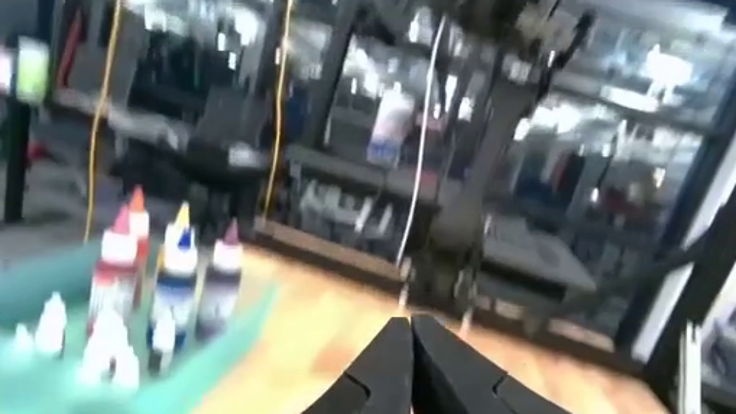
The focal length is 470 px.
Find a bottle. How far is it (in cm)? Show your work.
Pixel: (114, 274)
Edge pixels: (95, 269), (136, 275)
Size in the image = √((136 - 95)² + (275 - 269)²) = 41 px
Real size ≈ 3.7 cm
Distance from the camera = focal length · real size / size in the image = 470 · 3.7 / 41 = 42.4 cm
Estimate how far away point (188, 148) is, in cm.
200.7
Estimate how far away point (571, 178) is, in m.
3.100
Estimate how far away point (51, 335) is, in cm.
35.9
